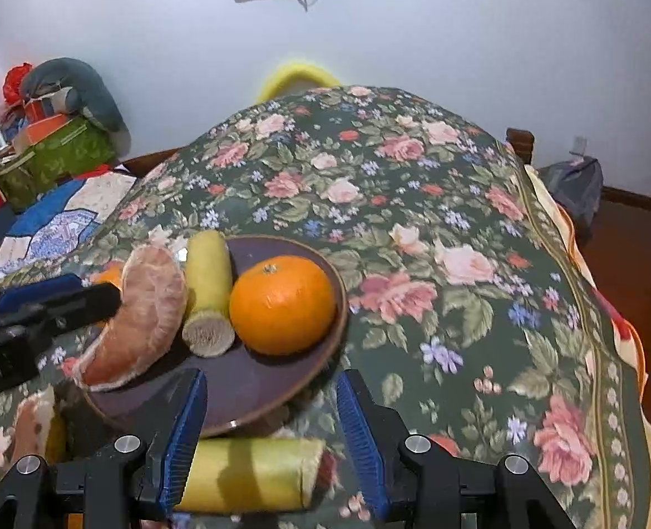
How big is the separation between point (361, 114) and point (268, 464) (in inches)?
19.43

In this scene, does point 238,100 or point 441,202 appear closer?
point 441,202

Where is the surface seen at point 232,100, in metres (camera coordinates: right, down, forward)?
(-0.370, -0.709, 1.318)

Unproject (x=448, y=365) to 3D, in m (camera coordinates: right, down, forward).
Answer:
(0.076, 0.059, 0.194)

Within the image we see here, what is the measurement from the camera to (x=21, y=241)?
67.7 cm

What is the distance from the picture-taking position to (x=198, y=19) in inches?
41.92

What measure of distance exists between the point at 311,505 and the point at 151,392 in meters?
0.123

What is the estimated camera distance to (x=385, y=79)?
1.209 meters

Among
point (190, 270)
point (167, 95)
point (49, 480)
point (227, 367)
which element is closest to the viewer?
point (49, 480)

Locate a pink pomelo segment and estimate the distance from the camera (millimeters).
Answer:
(145,316), 182 millimeters

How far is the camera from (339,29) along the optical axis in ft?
3.562

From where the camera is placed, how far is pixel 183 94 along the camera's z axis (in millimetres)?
1296

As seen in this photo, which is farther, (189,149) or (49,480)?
(189,149)

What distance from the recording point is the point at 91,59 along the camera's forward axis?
1143 mm

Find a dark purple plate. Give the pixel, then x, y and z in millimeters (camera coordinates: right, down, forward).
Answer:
(279, 382), at (-24, 64, 178)

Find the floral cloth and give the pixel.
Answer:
(473, 271)

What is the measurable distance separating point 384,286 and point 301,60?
4.100 feet

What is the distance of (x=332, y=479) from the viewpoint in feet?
0.474

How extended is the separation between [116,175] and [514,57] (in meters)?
1.503

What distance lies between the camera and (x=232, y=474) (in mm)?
124
